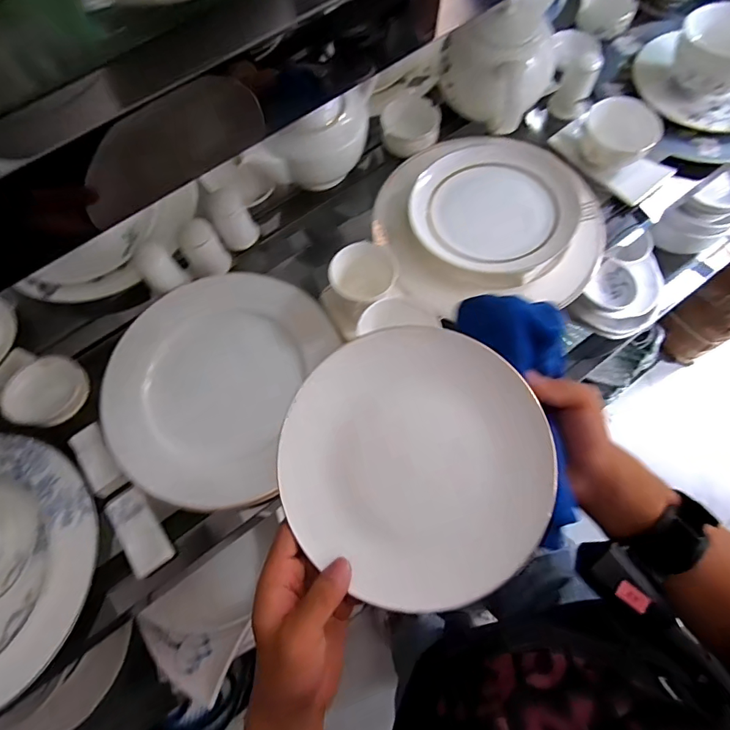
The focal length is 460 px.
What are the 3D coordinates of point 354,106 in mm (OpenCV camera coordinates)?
(-12, -311, 550)

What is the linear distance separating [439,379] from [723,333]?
1.313 m

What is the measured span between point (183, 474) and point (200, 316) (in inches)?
6.77

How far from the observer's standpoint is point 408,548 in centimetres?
30.4

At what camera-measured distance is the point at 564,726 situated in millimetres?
325

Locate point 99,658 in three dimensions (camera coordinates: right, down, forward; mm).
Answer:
(-385, 427, 663)

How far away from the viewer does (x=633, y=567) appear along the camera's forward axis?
1.087ft

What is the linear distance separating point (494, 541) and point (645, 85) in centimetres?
65.8

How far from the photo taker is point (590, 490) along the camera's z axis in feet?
1.110

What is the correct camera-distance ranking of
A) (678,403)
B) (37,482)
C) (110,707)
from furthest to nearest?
(678,403) → (110,707) → (37,482)

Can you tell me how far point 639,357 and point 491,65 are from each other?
2.909 feet

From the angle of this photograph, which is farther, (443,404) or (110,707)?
(110,707)

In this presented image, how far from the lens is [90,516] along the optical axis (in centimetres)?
45.8

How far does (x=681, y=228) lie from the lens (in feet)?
2.839

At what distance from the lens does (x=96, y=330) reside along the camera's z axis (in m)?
0.586

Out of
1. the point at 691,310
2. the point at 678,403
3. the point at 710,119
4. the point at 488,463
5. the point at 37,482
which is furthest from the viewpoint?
the point at 678,403

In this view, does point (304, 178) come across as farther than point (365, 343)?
Yes

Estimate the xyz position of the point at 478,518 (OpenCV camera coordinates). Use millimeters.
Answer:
(74, 100, 298)

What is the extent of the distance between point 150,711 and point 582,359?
1.227 meters

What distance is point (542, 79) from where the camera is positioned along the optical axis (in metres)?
0.584

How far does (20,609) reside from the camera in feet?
1.404

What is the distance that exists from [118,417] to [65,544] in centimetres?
12.8
